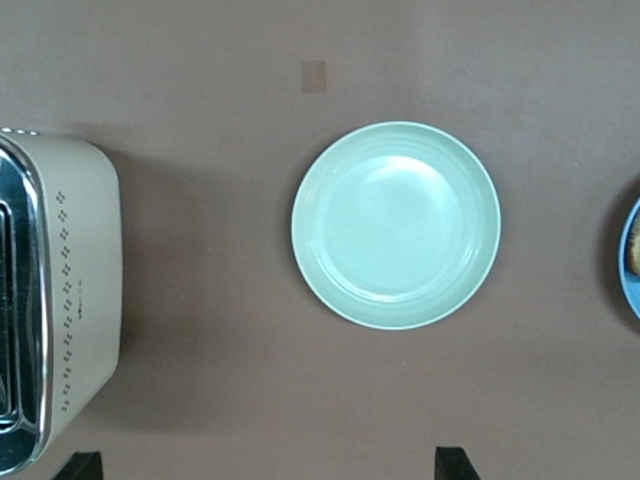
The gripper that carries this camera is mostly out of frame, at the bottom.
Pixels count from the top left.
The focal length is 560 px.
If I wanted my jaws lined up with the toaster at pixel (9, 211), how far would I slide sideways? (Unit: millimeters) left: 186 mm
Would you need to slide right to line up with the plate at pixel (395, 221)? yes
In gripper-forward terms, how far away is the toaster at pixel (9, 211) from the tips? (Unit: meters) 0.208 m
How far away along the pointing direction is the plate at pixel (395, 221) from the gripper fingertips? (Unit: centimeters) 39.0 cm
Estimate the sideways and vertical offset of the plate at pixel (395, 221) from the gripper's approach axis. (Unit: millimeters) right: 95 mm / up: 56 mm
